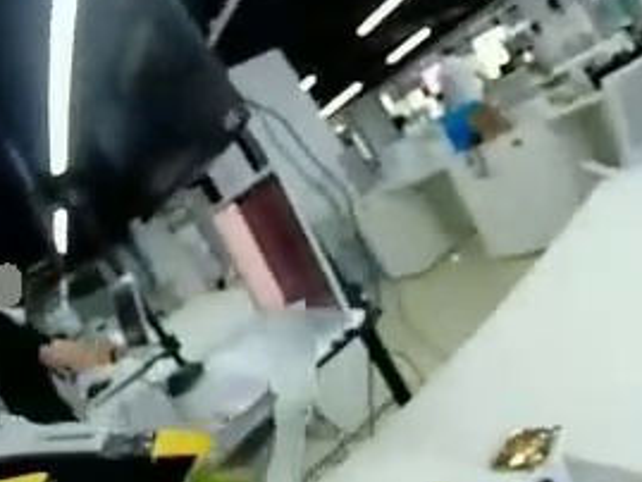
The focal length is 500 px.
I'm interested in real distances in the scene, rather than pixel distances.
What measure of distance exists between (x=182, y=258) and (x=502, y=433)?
443.9 cm

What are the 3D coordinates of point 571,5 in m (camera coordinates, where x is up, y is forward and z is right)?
(2.241, 4.102, 2.547)

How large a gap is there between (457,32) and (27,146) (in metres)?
4.410

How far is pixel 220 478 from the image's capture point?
0.145 metres

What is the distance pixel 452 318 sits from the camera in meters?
2.795

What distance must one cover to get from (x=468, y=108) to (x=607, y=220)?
7.411 feet

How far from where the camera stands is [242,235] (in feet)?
2.890

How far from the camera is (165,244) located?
4.667 meters

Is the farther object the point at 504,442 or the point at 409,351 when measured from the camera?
the point at 409,351

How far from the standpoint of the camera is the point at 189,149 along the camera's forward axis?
68.0 cm

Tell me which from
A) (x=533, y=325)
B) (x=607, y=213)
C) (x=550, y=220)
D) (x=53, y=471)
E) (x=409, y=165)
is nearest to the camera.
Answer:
(x=53, y=471)

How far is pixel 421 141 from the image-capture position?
3.334 metres

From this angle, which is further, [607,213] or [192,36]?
[607,213]

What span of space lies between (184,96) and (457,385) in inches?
20.60

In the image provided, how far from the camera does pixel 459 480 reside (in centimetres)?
46.2

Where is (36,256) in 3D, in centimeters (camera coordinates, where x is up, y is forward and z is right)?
(-14.7, 443.3, -280.3)

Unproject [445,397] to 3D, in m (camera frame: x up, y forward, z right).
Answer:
(-0.205, 0.641, 0.172)

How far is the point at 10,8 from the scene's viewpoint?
2.181m

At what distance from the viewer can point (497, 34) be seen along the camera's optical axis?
4632 mm

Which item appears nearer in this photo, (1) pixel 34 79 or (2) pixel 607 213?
(2) pixel 607 213

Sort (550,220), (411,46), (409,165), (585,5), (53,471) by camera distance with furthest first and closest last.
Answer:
1. (411,46)
2. (585,5)
3. (409,165)
4. (550,220)
5. (53,471)

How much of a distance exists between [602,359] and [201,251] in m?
4.343

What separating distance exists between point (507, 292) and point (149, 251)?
3.409 m
